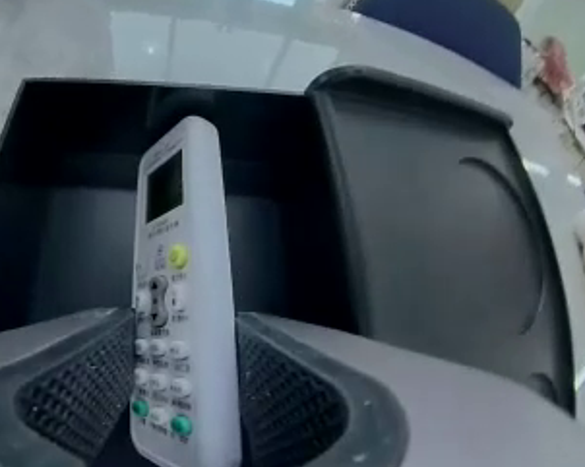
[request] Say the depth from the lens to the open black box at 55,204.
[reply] 11.3cm
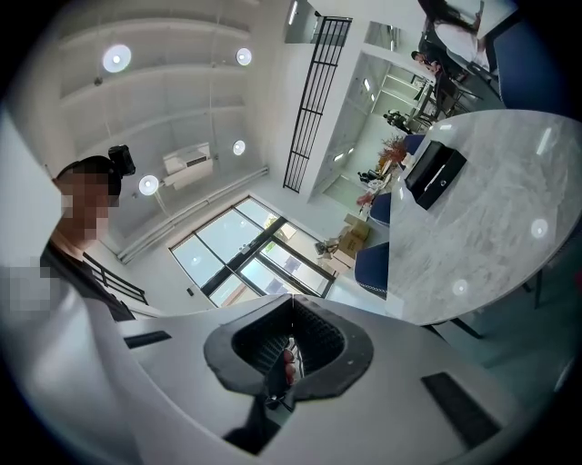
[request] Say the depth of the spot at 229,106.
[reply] 336.8cm
